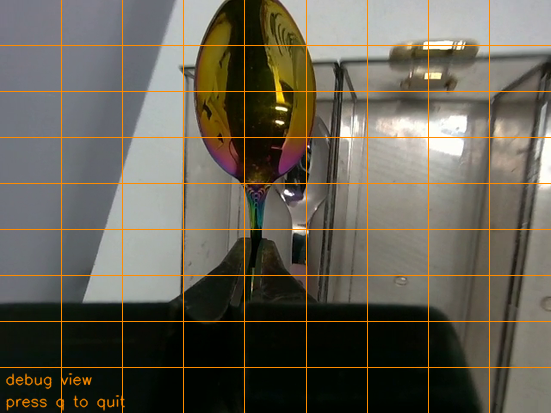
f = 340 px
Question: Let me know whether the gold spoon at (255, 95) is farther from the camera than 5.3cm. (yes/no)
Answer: Yes.

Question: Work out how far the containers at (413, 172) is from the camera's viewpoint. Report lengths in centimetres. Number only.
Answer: 20.1

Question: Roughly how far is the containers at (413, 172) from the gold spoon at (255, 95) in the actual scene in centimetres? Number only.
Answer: 12.9

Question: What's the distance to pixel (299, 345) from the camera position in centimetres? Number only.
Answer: 3.2

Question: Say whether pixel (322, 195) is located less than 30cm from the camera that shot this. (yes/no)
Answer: Yes.

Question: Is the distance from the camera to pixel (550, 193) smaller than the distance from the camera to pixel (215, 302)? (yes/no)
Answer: No.

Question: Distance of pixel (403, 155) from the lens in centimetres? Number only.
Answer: 20.1

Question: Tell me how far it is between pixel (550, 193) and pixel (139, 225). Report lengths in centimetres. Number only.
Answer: 26.7

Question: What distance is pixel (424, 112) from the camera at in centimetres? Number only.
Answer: 19.6

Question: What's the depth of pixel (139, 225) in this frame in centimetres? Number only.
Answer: 26.3

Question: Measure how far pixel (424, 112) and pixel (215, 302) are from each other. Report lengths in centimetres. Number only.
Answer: 17.5

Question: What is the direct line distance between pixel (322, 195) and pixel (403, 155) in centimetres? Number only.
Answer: 5.4

